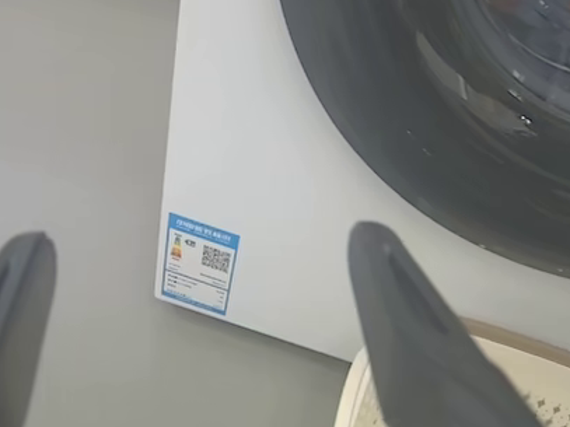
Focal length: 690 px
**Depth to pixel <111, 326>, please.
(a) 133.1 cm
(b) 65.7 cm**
b

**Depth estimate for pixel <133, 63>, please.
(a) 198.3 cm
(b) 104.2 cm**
b

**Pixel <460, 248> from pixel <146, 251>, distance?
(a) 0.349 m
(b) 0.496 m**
a

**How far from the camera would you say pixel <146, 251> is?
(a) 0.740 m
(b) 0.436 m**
a

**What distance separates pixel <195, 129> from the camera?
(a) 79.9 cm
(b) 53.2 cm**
b

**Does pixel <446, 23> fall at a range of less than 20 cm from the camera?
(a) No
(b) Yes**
a

